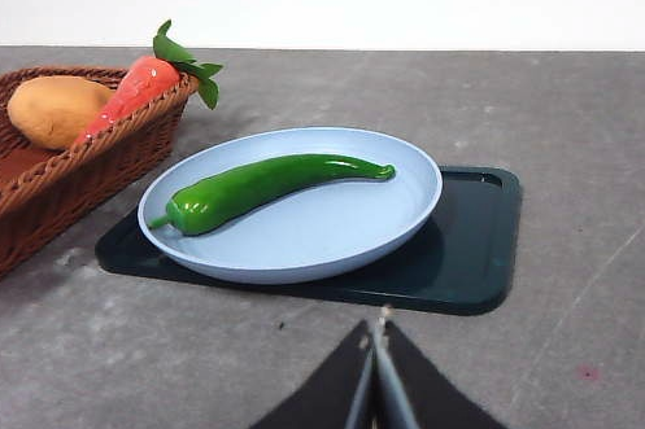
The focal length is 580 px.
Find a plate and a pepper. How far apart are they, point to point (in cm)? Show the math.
Plate: at (326, 237), depth ≈ 37.5 cm
Pepper: at (269, 184), depth ≈ 40.8 cm
Gap across the image ≈ 5.6 cm
Depth gap = 40.8 − 37.5 = 3.3 cm
Distance = √(gap across the image² + depth gap²) = √(5.6² + 3.3²) = 6.5 cm
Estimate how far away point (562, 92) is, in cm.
57.5
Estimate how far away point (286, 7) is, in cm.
73.1
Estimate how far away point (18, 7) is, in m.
0.813
